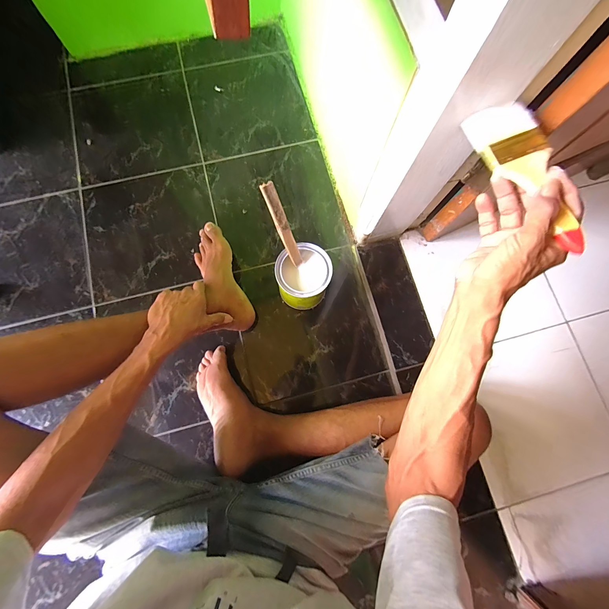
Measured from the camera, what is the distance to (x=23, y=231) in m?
0.63

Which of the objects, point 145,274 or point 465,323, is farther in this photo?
point 145,274

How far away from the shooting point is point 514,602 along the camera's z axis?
1.593ft

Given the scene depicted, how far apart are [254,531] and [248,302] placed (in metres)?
0.37

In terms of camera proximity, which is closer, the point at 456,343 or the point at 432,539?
the point at 432,539

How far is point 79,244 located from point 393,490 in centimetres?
78.3

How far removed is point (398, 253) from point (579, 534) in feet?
2.10

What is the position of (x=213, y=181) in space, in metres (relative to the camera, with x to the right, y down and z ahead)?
(-0.225, -0.304, 0.668)

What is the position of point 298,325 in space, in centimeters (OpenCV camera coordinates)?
(-1.3, 4.6, 59.8)

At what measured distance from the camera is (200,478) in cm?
43.7

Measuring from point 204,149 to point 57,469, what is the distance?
692 millimetres

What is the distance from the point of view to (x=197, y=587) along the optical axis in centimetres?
26.5

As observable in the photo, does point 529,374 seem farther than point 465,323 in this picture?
Yes

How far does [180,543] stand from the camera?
0.35 metres

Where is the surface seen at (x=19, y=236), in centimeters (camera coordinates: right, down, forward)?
(-66.5, -15.8, 63.1)

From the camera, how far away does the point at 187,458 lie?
0.44 metres

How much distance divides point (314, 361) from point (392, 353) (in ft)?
0.55

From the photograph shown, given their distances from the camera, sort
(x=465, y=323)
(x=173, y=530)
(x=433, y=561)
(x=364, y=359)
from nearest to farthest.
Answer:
(x=433, y=561) < (x=465, y=323) < (x=173, y=530) < (x=364, y=359)

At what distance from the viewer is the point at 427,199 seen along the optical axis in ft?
1.58

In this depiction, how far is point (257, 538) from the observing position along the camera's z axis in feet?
1.21

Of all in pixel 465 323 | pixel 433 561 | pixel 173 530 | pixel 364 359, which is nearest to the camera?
pixel 433 561

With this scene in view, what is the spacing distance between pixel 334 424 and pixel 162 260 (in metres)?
0.51

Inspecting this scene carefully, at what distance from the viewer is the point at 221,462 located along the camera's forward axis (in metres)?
0.47
